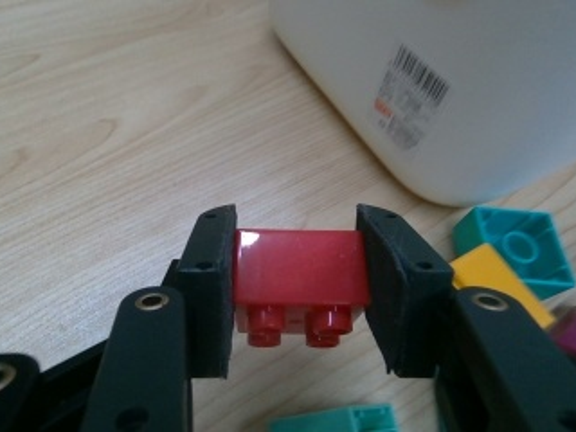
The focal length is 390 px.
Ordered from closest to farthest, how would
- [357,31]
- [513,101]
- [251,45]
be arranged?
[513,101] < [357,31] < [251,45]

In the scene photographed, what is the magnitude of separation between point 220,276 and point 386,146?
4.70 inches

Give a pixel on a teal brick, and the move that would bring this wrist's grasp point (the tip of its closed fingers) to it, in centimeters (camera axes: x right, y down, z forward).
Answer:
(521, 247), offset (9.0, 0.6, 4.7)

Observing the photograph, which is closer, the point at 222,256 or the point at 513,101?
the point at 222,256

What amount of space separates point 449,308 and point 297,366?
0.269ft

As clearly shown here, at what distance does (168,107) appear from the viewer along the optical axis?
0.634 feet

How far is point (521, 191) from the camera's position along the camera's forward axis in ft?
0.658

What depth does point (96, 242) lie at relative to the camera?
15.2 centimetres

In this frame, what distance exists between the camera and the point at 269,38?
231mm

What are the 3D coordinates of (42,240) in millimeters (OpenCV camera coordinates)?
(-99, 10, 149)

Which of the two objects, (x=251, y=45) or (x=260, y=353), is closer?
(x=260, y=353)

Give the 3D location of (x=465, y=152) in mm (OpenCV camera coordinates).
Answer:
(63, -23, 145)

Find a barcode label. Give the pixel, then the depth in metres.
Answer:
(413, 96), 0.146 metres

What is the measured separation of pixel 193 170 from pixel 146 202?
1.04 inches

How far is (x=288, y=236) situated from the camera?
94mm

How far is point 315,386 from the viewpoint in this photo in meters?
0.140

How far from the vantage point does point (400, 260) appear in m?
0.079

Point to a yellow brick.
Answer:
(497, 285)

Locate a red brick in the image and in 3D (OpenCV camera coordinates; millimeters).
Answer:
[299, 270], at (2, 13, 90)

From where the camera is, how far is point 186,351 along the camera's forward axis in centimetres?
6.0

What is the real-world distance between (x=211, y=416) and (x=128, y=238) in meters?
0.075
